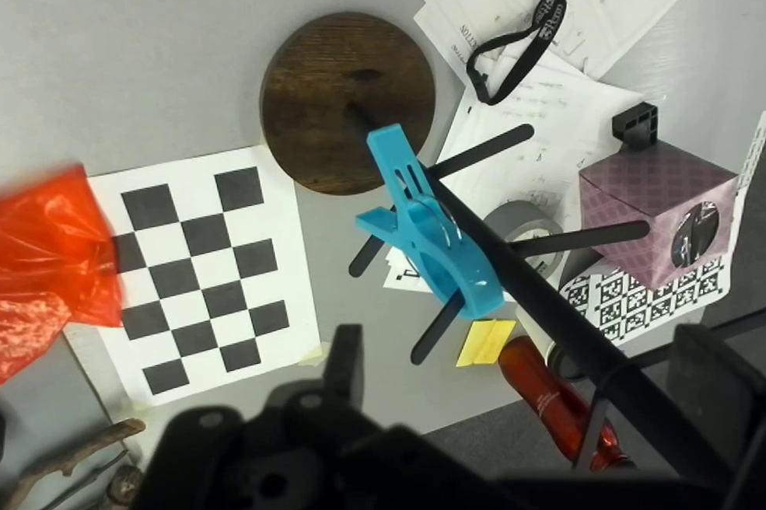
which way does the red bag at (9, 275) need to move to get to the checkerboard at (200, 211)? left or right? Right
Is the checkerboard at (200, 211) too wide relative to a 90 mm gripper opening? Reply YES or NO. YES
